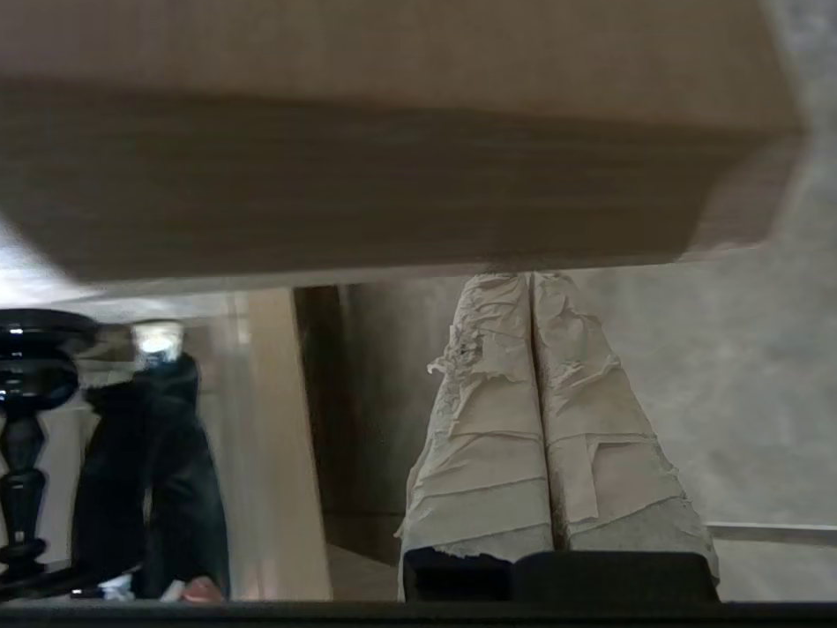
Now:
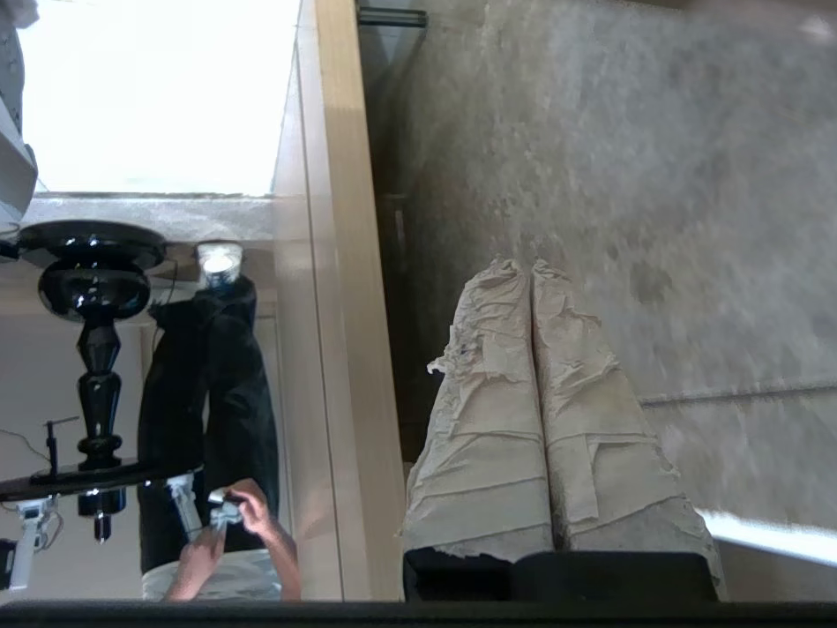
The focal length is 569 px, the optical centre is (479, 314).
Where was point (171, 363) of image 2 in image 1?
[107, 451]
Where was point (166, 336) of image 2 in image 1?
[102, 423]
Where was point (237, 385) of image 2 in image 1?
[181, 468]
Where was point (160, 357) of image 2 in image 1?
[97, 446]
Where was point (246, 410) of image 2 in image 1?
[191, 495]
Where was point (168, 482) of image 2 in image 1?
[100, 585]
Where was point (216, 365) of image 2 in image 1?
[156, 450]
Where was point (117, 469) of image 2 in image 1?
[42, 578]
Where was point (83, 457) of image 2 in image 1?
[2, 567]
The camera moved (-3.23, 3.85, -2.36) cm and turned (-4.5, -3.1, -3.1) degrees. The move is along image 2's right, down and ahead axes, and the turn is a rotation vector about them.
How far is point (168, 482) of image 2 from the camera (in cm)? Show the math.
Match in image 1: (100, 585)
Lens distortion: small
With the camera's turn undone = (100, 585) rotated by (4.5, 3.1, 3.1) degrees = (142, 506)
Parallax in x = 142 - 168 = -26 px
Pixels from centre = 142 - 479 = -337 px
Depth = (focal length * move right - pixels from centre * move ahead) / parallax = (569 * (-3.23) - (-337) * (-2.36)) / (-26) = (-1837.87 - 795.32) / (-26) = -2633.19 / (-26) = 101.3 cm
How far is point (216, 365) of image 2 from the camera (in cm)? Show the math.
Match in image 1: (156, 450)
Lens distortion: small
With the camera's turn undone = (156, 450) rotated by (4.5, 3.1, 3.1) degrees = (194, 384)
Parallax in x = 194 - 216 = -22 px
Pixels from centre = 194 - 479 = -285 px
Depth = (focal length * move right - pixels from centre * move ahead) / parallax = (569 * (-3.23) - (-285) * (-2.36)) / (-22) = (-1837.87 - 672.6) / (-22) = -2510.47 / (-22) = 114.1 cm
